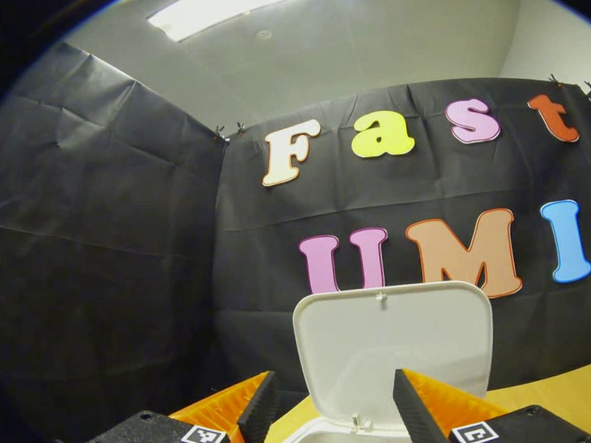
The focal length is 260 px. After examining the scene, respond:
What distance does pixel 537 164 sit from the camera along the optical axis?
525 mm

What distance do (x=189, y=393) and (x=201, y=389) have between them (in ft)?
0.22

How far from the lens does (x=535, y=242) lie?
1.626 feet

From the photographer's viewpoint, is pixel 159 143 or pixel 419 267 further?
pixel 159 143

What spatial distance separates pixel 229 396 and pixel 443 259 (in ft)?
2.31

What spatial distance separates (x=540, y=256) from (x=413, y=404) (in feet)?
2.51

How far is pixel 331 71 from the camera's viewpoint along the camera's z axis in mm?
1791

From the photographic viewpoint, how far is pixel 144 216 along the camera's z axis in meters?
0.70

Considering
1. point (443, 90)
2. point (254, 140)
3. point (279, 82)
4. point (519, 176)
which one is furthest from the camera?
point (279, 82)

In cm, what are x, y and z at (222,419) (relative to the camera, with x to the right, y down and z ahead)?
(-3.8, 9.4, 7.5)

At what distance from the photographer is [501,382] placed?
0.42 meters

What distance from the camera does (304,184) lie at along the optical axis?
2.981 feet

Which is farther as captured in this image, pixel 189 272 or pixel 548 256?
pixel 189 272

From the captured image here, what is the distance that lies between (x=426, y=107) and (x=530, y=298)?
831mm

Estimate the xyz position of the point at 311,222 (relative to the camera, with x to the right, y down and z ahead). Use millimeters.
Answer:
(52, 4, 859)

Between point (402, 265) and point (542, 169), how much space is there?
0.62m

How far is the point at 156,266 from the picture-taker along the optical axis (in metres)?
0.72

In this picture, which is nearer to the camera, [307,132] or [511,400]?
[511,400]

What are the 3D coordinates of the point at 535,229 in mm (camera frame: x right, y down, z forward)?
(701, 0, 501)

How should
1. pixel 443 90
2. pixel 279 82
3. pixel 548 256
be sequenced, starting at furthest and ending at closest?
pixel 279 82 > pixel 443 90 > pixel 548 256

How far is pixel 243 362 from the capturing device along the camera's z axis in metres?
0.85

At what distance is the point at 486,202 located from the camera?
604mm

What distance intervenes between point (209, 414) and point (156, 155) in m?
0.90
